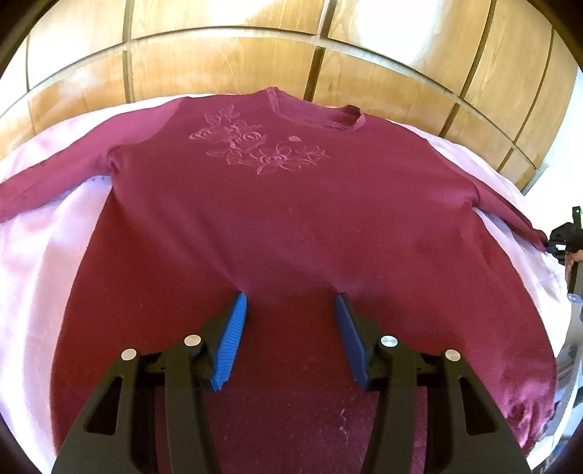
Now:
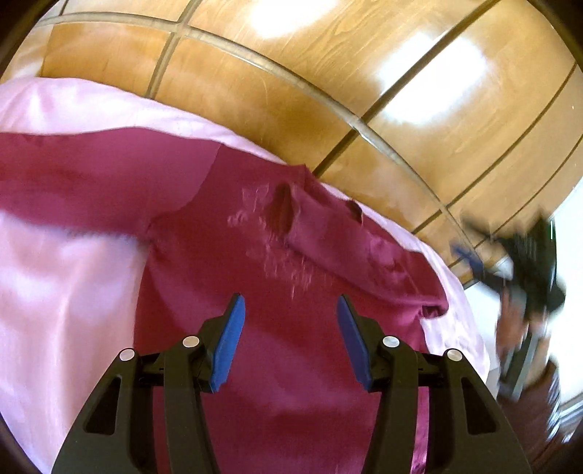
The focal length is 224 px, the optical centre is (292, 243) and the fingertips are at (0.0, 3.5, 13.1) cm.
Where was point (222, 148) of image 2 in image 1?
[185, 100]
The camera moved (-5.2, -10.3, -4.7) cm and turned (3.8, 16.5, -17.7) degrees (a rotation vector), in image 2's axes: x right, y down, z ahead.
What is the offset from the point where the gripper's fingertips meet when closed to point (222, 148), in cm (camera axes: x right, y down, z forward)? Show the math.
Match in image 1: (185, 100)
Lens distortion: too large to triangulate
Estimated depth ≈ 24.7 cm
Right of the camera ≈ -8.6 cm
Down from the camera ≈ -11.6 cm
From the fingertips = (right, down, depth) - fingertips = (-8.6, -11.6, 24.7) - (0.0, 3.5, 13.1) = (-8.6, -15.1, 11.6) cm
Between the fingers? no
